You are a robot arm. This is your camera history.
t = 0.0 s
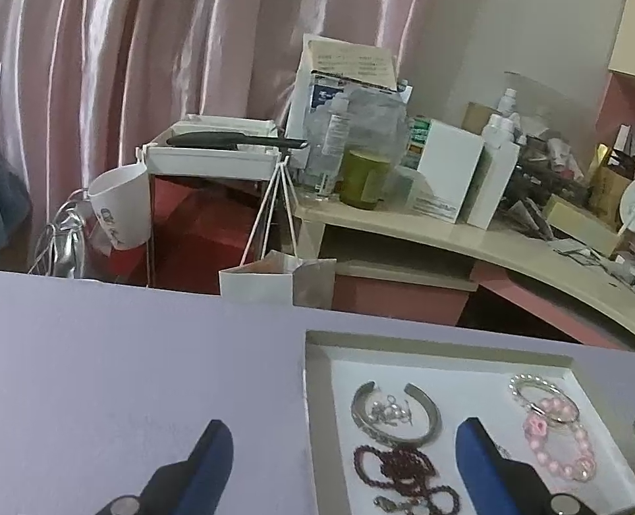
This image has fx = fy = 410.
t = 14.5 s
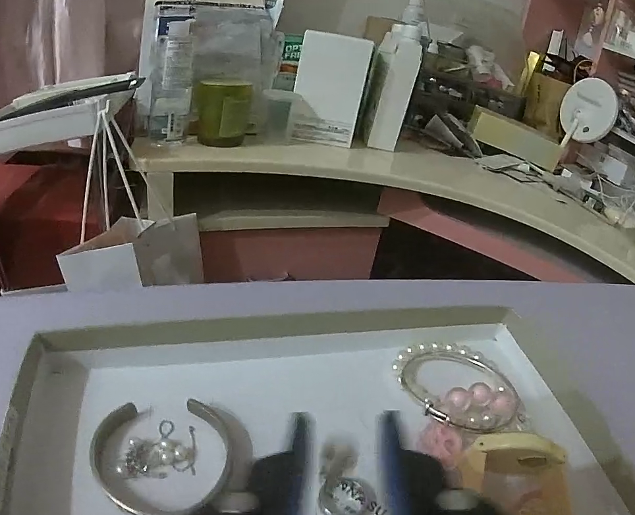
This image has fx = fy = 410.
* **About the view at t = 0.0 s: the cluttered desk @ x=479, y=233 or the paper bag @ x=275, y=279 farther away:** the cluttered desk
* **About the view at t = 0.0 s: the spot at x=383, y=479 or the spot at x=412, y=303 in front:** the spot at x=383, y=479
